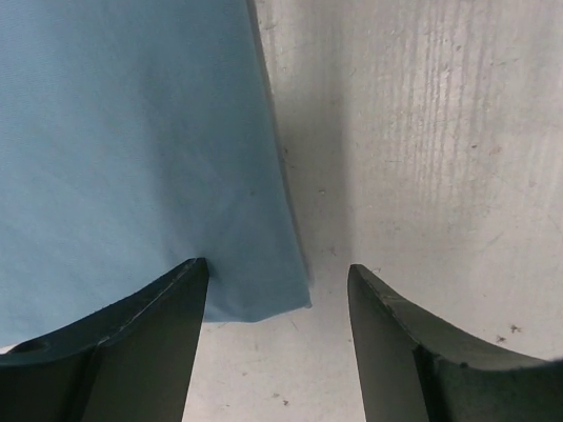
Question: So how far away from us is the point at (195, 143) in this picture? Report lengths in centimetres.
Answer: ~14.7 cm

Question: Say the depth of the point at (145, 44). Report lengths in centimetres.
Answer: ~13.6 cm

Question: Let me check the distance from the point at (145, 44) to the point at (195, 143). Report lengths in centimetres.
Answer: ~3.5 cm

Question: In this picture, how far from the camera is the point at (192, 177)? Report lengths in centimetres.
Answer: ~15.3 cm

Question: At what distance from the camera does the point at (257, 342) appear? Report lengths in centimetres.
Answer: ~18.2 cm

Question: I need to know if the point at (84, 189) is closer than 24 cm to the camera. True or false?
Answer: true

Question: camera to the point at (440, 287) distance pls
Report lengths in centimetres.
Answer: ~16.5 cm

